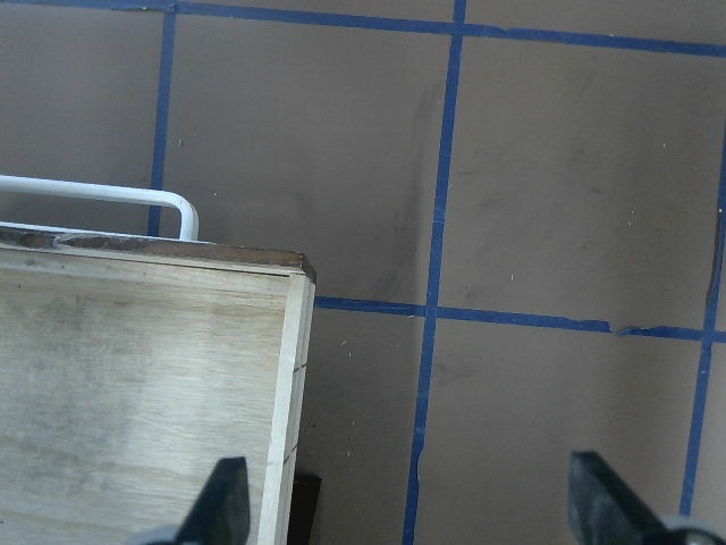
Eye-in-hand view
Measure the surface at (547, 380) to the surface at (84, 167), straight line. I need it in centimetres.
44 cm
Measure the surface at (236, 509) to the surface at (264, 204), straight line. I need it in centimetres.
34 cm
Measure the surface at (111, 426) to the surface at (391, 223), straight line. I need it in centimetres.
26 cm
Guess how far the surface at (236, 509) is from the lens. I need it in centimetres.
13 cm
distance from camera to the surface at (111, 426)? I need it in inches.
13 in
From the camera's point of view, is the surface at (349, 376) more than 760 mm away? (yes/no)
No
